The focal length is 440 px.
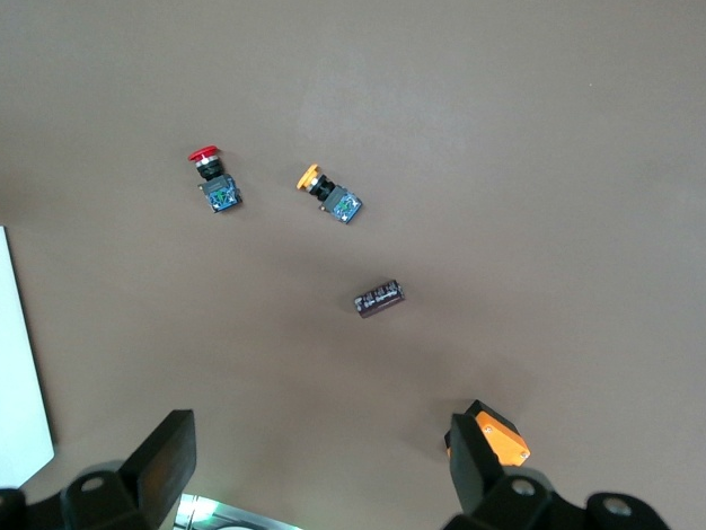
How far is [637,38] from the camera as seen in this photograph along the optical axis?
0.51m

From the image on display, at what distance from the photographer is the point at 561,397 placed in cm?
60.3

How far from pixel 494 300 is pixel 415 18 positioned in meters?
0.36

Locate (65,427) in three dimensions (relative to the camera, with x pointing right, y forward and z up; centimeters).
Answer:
(-43.3, 65.5, -24.6)

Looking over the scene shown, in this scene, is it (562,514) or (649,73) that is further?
(649,73)

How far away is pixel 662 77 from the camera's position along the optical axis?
51.3 centimetres

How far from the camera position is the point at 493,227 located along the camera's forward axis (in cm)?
56.0

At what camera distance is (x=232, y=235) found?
581 mm

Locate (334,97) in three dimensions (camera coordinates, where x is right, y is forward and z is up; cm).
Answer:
(-2.3, 53.8, 20.7)

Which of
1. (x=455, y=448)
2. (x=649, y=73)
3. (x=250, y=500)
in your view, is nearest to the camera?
(x=455, y=448)

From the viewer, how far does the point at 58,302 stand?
613 millimetres

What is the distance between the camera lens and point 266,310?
0.60m

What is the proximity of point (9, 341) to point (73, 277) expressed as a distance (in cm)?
11.3

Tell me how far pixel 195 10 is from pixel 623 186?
570 millimetres

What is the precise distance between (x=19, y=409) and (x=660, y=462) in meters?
0.90

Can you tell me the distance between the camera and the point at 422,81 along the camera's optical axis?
1.736 feet

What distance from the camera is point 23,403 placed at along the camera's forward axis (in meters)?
0.60

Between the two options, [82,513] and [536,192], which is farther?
[536,192]

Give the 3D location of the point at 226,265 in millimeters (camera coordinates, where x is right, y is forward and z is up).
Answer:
(-171, 590, -1)

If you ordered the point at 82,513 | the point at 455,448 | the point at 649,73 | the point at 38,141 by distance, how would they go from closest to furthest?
1. the point at 82,513
2. the point at 455,448
3. the point at 649,73
4. the point at 38,141

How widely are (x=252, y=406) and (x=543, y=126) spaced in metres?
0.54

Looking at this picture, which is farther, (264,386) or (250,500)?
(250,500)

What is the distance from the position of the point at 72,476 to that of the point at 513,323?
70.2 cm
